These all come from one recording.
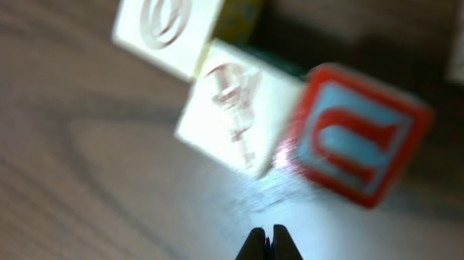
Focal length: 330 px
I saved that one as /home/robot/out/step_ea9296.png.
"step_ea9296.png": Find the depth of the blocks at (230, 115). Somewhere near 3.6 in.
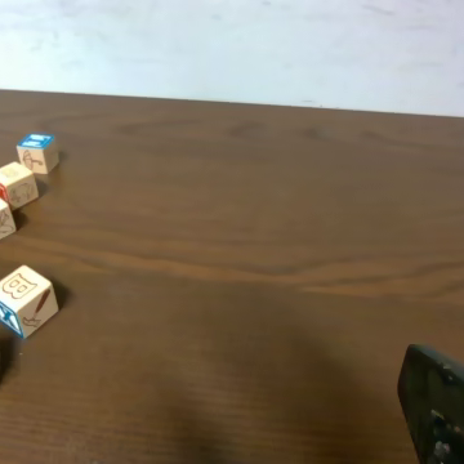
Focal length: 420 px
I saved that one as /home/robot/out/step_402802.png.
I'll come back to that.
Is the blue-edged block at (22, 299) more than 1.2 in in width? Yes.
